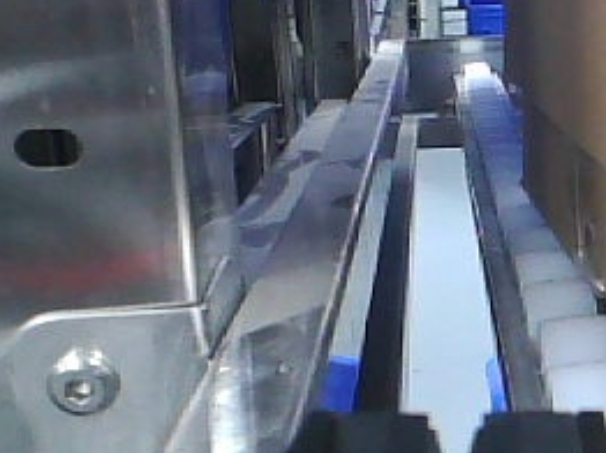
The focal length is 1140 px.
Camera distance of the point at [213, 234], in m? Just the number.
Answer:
0.253
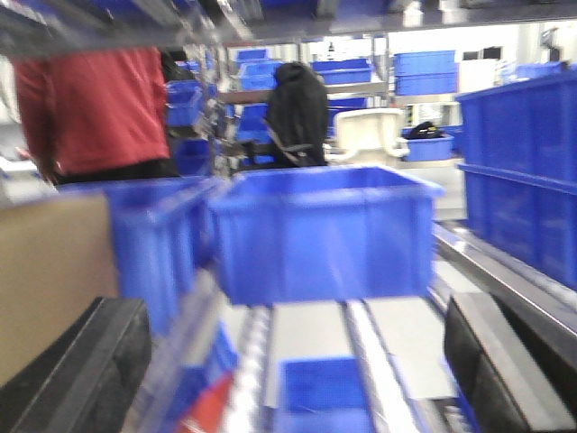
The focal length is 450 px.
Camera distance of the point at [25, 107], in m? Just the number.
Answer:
1.338
